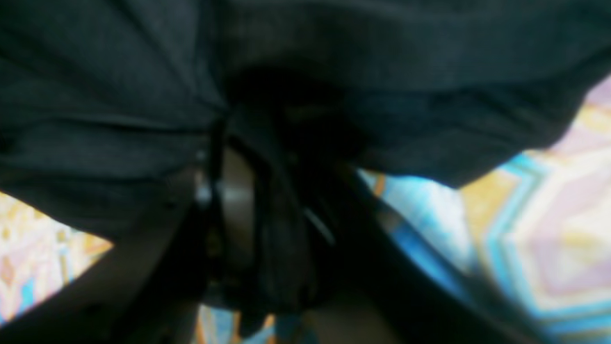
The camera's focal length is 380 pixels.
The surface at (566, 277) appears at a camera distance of 10.2 cm.
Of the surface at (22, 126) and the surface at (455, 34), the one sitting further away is the surface at (22, 126).
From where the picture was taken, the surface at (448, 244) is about 11.1 cm away.
